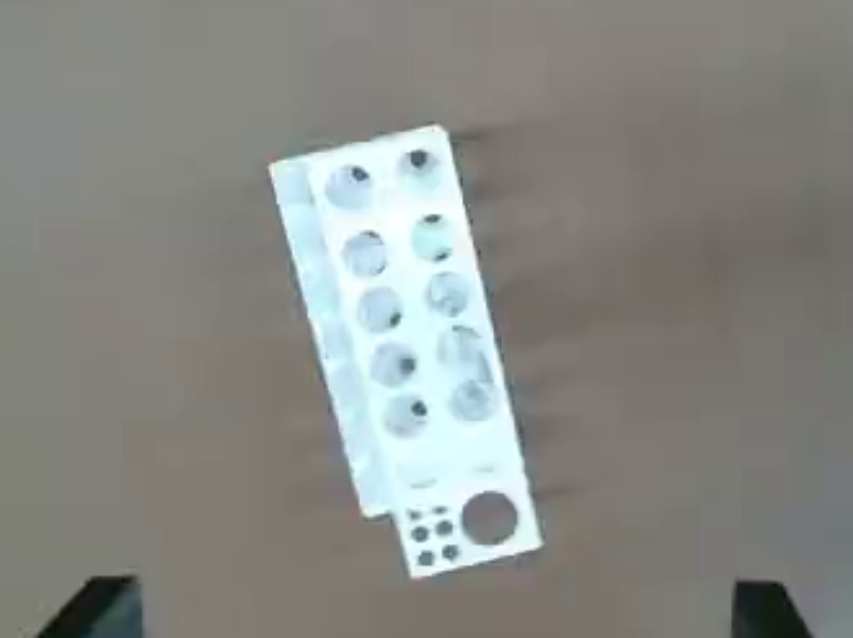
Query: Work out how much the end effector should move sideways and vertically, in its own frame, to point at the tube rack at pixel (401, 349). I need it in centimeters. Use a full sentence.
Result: In the end effector's frame, pointing the fingers straight at the tube rack at pixel (401, 349) calls for a shift of 4.5 cm left and 3.2 cm down.
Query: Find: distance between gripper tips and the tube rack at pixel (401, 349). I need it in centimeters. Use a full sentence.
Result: The tube rack at pixel (401, 349) lies roughly 34.4 cm from the fingertips.
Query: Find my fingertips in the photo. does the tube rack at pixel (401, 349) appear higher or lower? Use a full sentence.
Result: In the photo, the tube rack at pixel (401, 349) appears higher than the fingertips.
